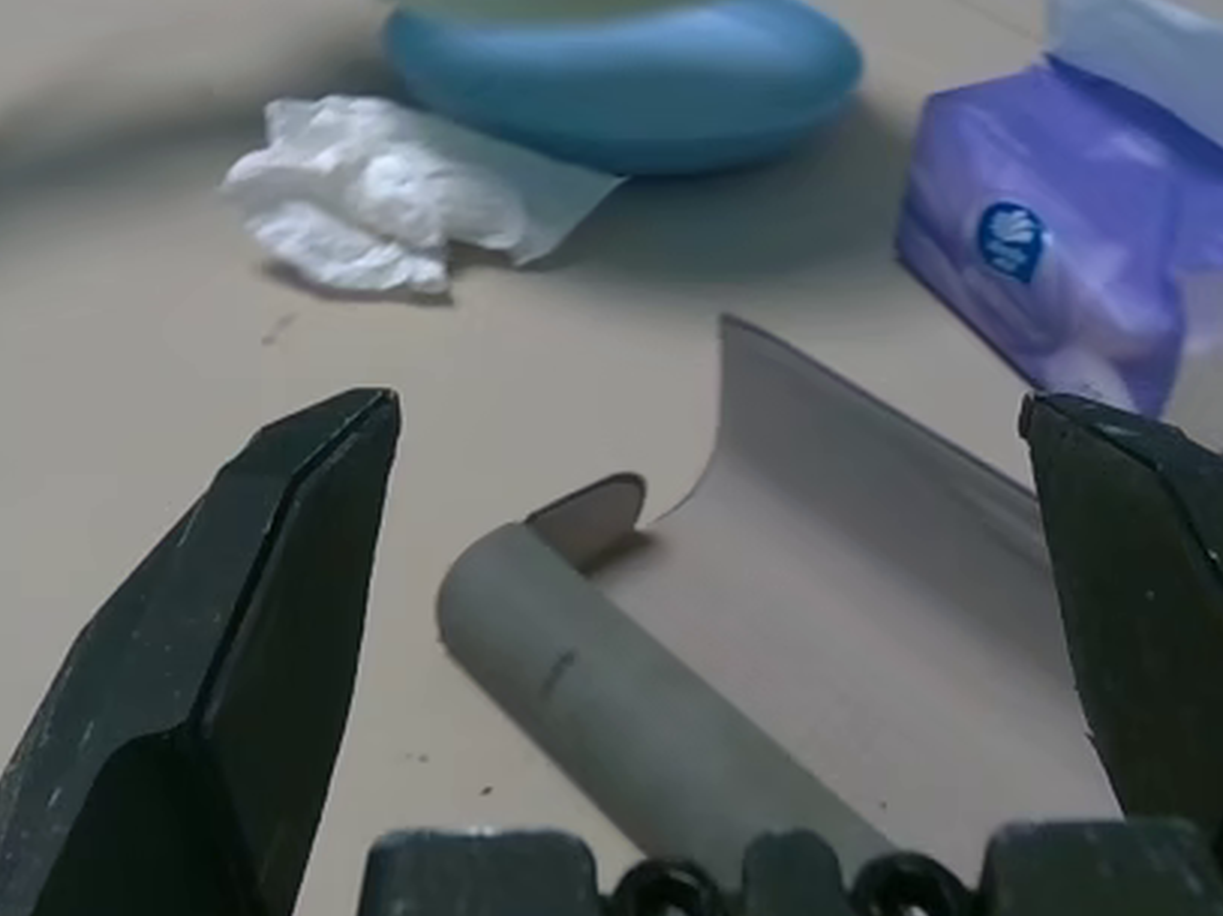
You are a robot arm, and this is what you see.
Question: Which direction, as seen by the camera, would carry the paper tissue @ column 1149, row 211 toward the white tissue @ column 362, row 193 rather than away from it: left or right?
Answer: left

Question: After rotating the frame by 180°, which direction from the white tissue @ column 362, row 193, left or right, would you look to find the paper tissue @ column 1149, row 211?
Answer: left

